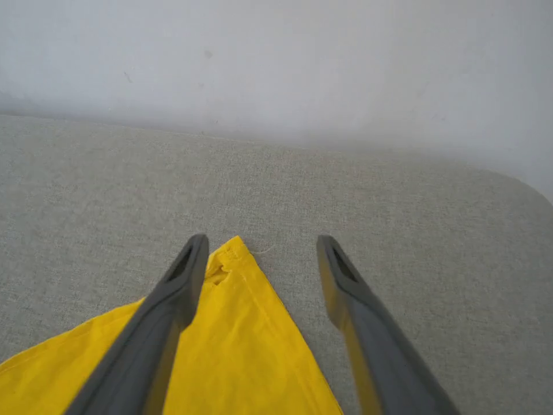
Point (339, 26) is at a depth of 30.2 cm.
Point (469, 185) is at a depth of 33.1 cm.
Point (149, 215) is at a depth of 26.2 cm.
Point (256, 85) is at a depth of 37.4 cm.
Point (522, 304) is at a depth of 25.3 cm.
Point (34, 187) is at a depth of 27.3 cm.
